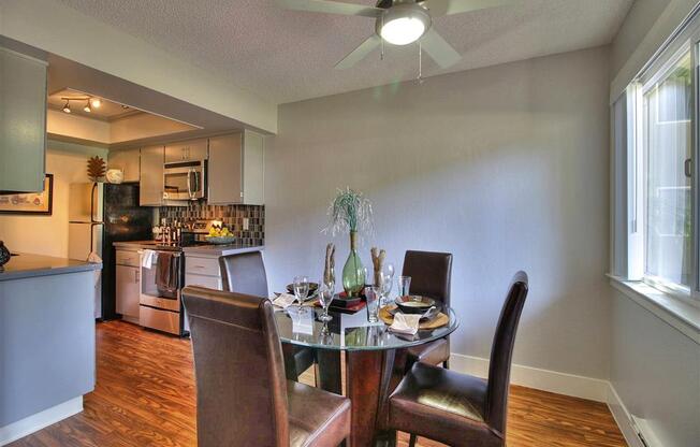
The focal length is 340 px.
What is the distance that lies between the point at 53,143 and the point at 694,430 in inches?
234

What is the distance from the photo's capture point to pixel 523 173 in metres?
2.60

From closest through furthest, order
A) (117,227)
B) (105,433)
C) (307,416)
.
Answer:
1. (307,416)
2. (105,433)
3. (117,227)

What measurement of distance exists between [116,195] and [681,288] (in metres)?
5.10

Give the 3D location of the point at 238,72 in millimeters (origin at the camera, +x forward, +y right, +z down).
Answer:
(2854, -938, -1274)

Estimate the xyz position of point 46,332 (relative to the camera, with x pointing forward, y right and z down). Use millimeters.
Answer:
(2074, -1862, 669)

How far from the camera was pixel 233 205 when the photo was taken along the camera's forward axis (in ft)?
13.4

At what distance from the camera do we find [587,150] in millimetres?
2424

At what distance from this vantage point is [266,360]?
1.05 meters

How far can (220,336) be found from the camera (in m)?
1.13

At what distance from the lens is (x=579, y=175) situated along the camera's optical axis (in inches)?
96.4

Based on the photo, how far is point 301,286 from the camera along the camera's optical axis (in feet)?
5.87

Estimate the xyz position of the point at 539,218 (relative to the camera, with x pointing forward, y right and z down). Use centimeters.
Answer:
(255, 143, -4)

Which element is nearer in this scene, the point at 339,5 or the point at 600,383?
the point at 339,5

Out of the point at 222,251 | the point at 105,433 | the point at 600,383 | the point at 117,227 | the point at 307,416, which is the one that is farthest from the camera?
the point at 117,227

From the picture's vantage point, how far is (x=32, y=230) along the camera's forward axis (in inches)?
154

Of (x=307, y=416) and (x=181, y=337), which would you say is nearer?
(x=307, y=416)

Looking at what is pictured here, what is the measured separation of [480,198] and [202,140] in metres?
3.05

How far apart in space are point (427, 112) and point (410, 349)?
1988mm

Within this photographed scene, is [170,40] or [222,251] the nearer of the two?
[170,40]

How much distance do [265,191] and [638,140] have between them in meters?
3.20

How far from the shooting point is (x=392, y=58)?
8.44ft

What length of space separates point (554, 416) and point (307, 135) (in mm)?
3085
